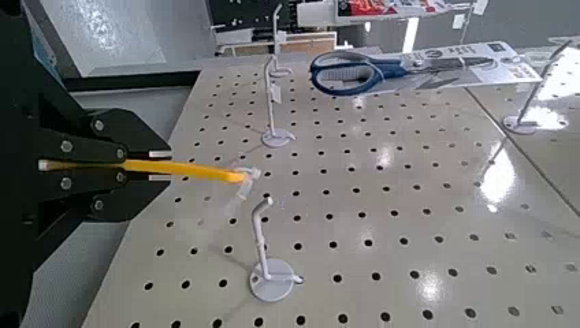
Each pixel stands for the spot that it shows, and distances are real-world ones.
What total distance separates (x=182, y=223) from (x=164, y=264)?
0.133 feet

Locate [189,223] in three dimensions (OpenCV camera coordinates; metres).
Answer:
(-0.092, 0.052, 0.267)

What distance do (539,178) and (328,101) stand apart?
245 mm

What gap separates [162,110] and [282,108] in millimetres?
206

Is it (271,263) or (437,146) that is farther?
(437,146)

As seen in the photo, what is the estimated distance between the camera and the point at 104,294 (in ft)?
0.732

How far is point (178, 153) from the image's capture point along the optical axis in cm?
34.1

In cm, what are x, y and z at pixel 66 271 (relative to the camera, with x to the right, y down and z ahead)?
(-20.8, 9.8, 27.1)

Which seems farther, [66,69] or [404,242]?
[66,69]

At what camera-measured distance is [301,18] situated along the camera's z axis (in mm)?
409

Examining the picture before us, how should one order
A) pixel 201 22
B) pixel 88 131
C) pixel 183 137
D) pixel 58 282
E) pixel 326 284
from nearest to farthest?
pixel 88 131 < pixel 326 284 < pixel 58 282 < pixel 183 137 < pixel 201 22

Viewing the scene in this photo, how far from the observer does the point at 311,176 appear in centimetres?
30.1

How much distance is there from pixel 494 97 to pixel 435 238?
25.9cm

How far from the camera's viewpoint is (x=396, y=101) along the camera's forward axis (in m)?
0.394

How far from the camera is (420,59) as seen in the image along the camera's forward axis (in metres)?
0.292

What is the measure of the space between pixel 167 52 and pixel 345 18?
9.628 feet

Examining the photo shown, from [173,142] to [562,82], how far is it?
0.527 metres

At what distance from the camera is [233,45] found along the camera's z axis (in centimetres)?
428.0

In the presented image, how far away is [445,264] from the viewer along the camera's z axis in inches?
8.86

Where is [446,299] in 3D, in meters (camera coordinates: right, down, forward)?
(0.109, 0.095, 0.206)

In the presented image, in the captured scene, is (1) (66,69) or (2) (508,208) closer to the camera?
(2) (508,208)

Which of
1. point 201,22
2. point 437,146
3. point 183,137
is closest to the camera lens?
point 437,146

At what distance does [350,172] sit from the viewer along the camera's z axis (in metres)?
0.302
